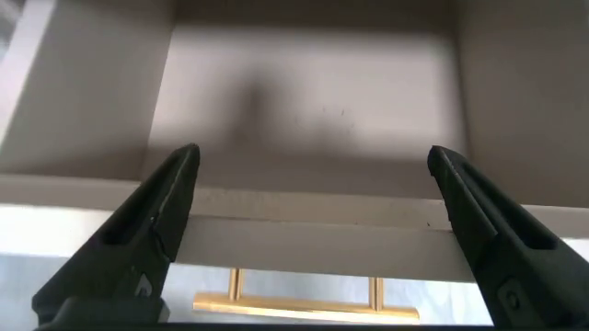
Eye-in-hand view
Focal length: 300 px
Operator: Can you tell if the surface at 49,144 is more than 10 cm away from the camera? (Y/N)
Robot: Y
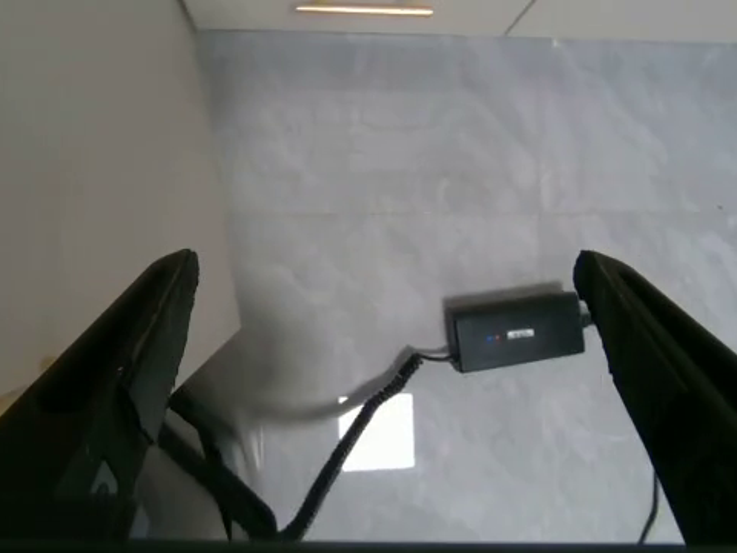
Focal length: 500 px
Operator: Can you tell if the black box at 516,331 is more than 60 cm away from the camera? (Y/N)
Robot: Y
